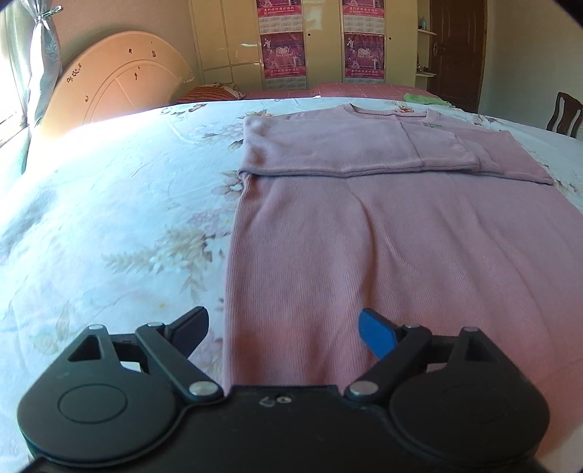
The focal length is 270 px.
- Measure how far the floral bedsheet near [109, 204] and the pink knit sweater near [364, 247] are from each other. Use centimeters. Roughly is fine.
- around 31 cm
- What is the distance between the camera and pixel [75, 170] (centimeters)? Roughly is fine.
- around 38 cm
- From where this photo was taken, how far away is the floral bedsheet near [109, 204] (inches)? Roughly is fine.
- around 12 in
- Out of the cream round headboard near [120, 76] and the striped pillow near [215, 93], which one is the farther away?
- the striped pillow
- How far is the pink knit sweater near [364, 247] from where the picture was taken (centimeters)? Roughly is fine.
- around 21 cm
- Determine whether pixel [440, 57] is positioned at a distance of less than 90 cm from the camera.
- no
